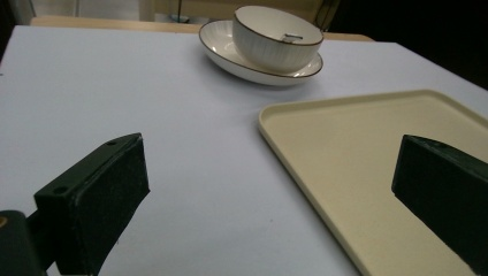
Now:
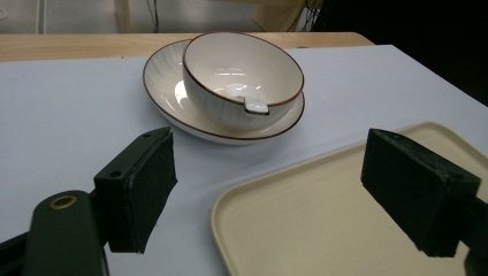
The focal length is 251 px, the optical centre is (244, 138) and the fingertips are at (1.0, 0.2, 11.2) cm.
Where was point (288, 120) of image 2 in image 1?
[311, 69]
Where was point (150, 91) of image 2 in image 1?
[207, 44]
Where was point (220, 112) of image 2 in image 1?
[262, 51]
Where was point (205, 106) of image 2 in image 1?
[251, 49]
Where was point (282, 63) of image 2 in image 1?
[306, 29]
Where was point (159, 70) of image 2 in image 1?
[211, 33]
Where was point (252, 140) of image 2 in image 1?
[285, 78]
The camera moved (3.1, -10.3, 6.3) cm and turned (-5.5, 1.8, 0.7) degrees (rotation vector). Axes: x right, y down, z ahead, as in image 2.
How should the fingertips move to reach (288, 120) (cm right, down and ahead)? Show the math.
In image 1: (311, 69)
Lens distortion: small
Corrected for the turn = (311, 69) rotated by (5.5, -1.8, -0.7) degrees = (304, 42)
Shift in y = 42 - 120 = -78 px
Pixels from centre = 42 - 138 = -96 px
Depth = (focal length * move down - pixels from centre * move ahead) / shift = (251 * (-10.3) - (-96) * 6.3) / (-78) = (-2585.3 - (-604.8)) / (-78) = -1980.5 / (-78) = 25.4 cm
Right of the camera = (x - centre x) * depth / focal length = (288 - 244) * 25.4 / 251 = 4.5 cm
Down from the camera = (y - centre y) * depth / focal length = (120 - 138) * 25.4 / 251 = -1.8 cm
From the fingertips = (right, down, depth) - fingertips = (4.5, -1.8, 25.4) - (1.0, 0.2, 11.2) = (3.5, -2.0, 14.2) cm
Between the fingers? no
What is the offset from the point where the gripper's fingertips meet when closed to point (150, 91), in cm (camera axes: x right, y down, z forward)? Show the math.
In image 1: (207, 44)
Lens distortion: small
Corrected for the turn = (207, 44) rotated by (5.5, -1.8, -0.7) degrees = (196, 15)
Shift in y = 15 - 91 = -76 px
Pixels from centre = 15 - 138 = -123 px
Depth = (focal length * move down - pixels from centre * move ahead) / shift = (251 * (-10.3) - (-123) * 6.3) / (-76) = (-2585.3 - (-774.9)) / (-76) = -1810.4 / (-76) = 23.8 cm
Right of the camera = (x - centre x) * depth / focal length = (150 - 244) * 23.8 / 251 = -8.9 cm
Down from the camera = (y - centre y) * depth / focal length = (91 - 138) * 23.8 / 251 = -4.5 cm
From the fingertips = (right, down, depth) - fingertips = (-8.9, -4.5, 23.8) - (1.0, 0.2, 11.2) = (-9.9, -4.7, 12.6) cm
Between the fingers? no
